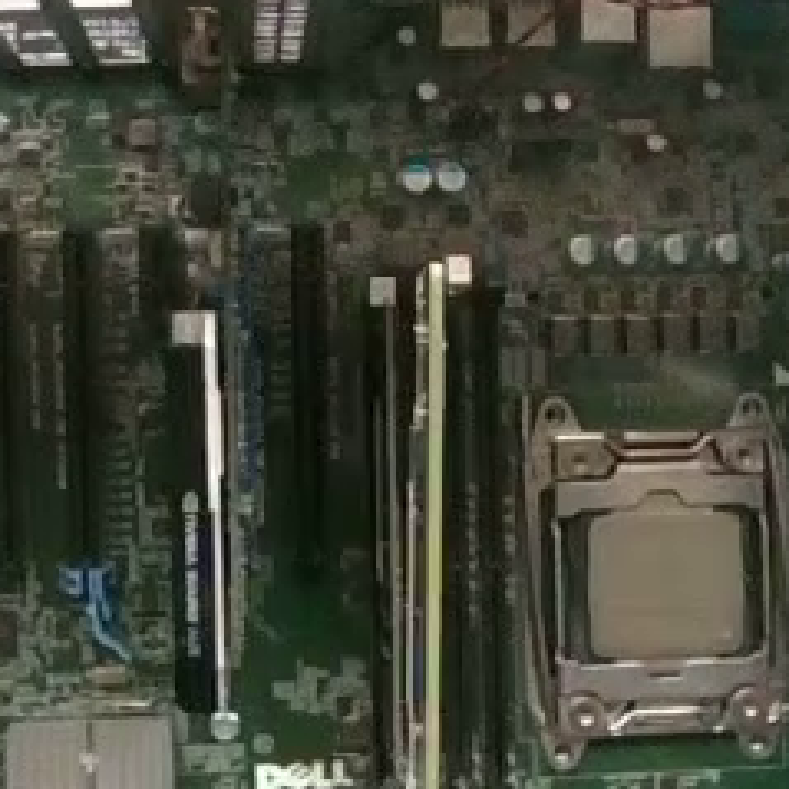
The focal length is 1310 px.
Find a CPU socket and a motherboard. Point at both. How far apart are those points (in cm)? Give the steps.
CPU socket: at (661, 618), depth: about 35.7 cm
Motherboard: at (354, 414), depth: about 35.9 cm
Offset in the image plane: about 10.1 cm
Depth offset = 35.9 - 35.7 = 0.2 cm
Straight-line distance = sqrt(offset in the image plane^2 + depth offset^2) = sqrt(10.1^2 + 0.2^2) = 10.1 cm
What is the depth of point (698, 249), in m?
0.366
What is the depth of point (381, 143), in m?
0.362
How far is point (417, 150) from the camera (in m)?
0.362
